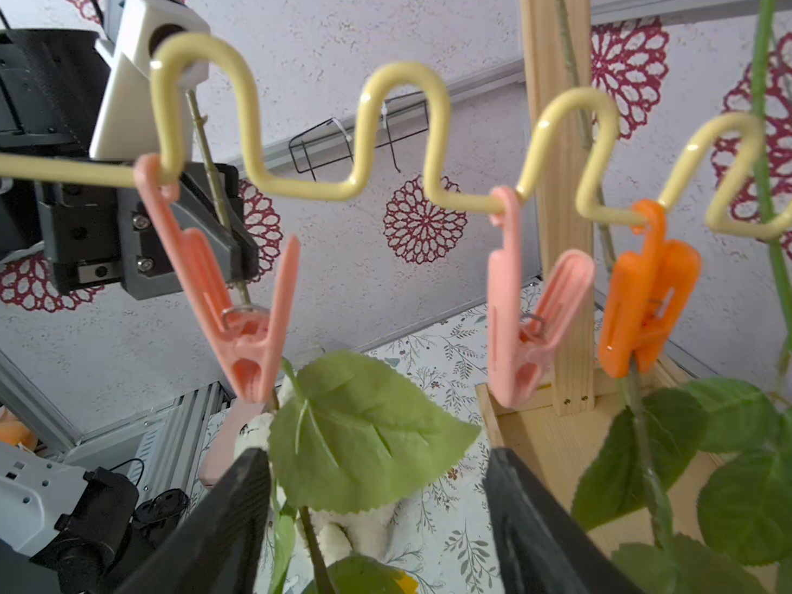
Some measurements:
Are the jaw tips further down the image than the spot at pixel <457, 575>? no
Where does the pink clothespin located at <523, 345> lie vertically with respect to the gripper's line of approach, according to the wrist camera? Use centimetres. 1.0cm up
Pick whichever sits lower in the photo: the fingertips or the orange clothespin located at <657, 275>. the fingertips
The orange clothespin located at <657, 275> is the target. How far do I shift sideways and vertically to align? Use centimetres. 9.3cm right, 3.0cm up
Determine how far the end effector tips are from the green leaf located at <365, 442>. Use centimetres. about 6.1cm
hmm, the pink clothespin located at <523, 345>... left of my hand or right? right
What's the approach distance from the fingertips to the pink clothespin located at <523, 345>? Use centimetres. about 3.6cm
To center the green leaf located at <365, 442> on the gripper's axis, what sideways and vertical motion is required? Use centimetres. 0.6cm left, 4.3cm down
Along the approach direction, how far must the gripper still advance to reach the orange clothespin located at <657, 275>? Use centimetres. about 4.5cm
